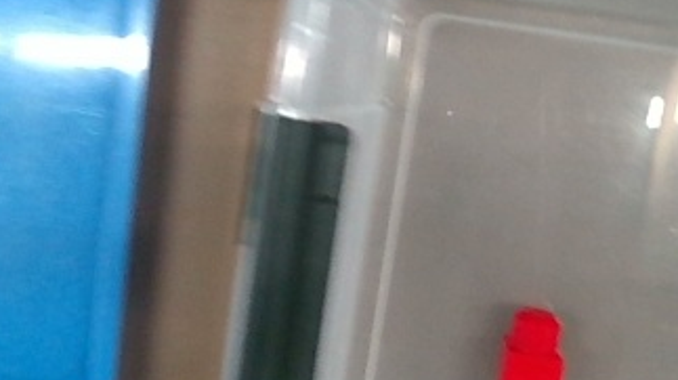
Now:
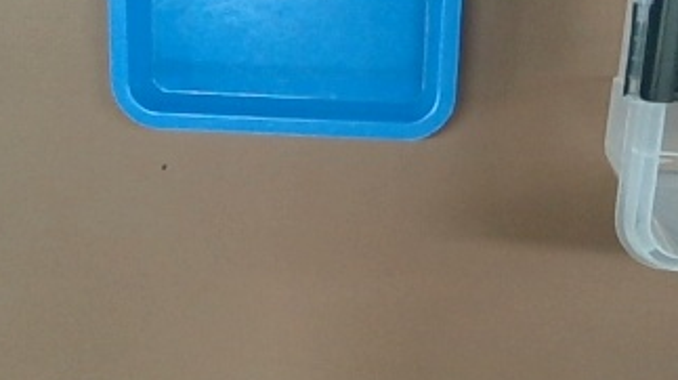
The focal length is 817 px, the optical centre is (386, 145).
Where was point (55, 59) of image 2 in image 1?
out of view
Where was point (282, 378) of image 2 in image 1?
out of view
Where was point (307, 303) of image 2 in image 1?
out of view
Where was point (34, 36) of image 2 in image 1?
out of view
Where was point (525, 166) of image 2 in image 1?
out of view
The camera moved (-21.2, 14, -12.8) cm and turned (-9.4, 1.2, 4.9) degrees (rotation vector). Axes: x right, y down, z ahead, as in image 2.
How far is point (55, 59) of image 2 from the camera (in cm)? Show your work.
In image 1: out of view, so can't triangulate
Estimated depth ≈ 65.0 cm
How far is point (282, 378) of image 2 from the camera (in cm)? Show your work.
In image 1: out of view, so can't triangulate
Estimated depth ≈ 70.4 cm
